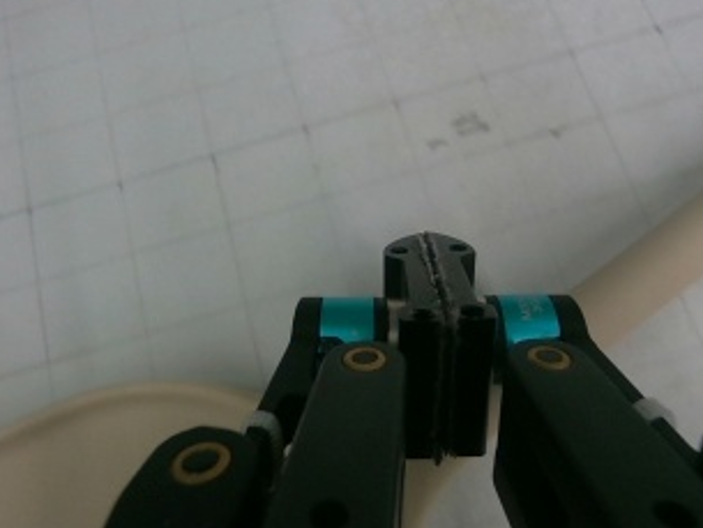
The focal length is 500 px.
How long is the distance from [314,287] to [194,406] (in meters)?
0.036

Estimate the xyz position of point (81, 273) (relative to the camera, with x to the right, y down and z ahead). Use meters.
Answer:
(-0.065, 0.002, 0.123)

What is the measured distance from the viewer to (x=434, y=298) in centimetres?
7.6

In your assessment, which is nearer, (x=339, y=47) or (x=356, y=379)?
(x=356, y=379)

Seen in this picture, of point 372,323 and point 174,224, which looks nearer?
point 372,323

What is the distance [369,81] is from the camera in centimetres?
12.8

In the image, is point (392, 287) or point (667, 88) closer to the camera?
point (392, 287)

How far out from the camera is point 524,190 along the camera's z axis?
0.117 meters

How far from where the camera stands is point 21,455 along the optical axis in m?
0.101

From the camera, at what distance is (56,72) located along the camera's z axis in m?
0.137

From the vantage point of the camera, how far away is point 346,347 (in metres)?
0.068

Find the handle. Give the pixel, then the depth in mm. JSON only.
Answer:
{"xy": [694, 243], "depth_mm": 108}

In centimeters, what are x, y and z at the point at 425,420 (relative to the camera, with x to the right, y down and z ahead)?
(1.1, 2.3, 7.4)

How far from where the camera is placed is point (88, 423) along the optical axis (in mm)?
101

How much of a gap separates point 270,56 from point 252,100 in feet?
0.044

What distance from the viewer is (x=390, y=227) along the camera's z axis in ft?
0.389

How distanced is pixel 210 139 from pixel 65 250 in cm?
4.4

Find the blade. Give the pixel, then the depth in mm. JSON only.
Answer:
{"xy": [33, 457], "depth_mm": 100}

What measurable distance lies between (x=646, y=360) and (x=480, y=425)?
5.5 cm
